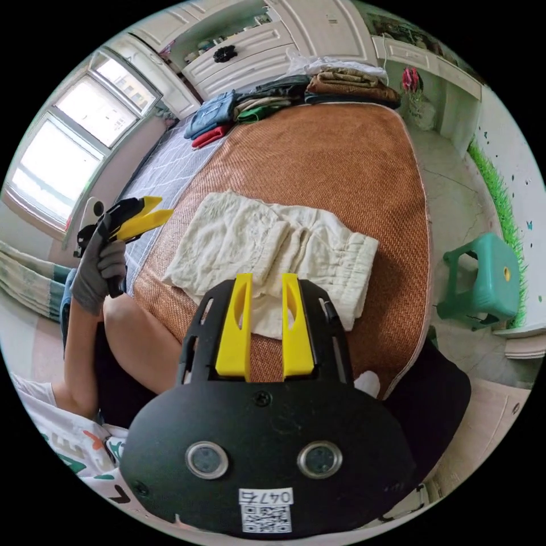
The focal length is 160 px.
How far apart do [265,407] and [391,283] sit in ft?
0.676

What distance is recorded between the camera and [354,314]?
15.1cm

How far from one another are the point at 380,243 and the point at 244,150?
47.0 cm

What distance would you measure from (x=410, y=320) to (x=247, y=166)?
0.459 meters

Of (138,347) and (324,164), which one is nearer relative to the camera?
(138,347)

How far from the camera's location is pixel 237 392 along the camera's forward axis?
0.045 m

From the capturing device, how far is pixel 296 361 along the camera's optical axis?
63 millimetres

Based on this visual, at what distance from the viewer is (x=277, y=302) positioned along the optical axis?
0.213 m

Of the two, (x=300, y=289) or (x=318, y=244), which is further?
(x=318, y=244)

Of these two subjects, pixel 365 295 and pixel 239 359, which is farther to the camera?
pixel 365 295

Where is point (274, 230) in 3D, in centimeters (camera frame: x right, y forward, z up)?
(0.0, 24.9, 7.3)

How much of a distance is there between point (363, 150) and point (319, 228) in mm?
255

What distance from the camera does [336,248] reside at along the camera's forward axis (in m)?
0.178

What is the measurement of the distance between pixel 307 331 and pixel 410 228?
0.794ft

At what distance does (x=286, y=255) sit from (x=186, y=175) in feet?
1.897

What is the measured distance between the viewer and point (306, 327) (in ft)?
0.253

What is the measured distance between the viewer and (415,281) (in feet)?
0.535

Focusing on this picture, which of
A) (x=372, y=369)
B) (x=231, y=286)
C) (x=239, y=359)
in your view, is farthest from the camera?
(x=372, y=369)

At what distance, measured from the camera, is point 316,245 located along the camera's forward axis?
189 mm

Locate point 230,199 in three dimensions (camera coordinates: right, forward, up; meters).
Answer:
(-0.093, 0.307, 0.161)

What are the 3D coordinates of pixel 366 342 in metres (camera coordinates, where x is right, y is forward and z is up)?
(0.110, 0.163, -0.079)

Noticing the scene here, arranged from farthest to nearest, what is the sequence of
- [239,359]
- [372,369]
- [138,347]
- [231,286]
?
[138,347] > [372,369] > [231,286] > [239,359]

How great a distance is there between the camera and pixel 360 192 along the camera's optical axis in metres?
0.225
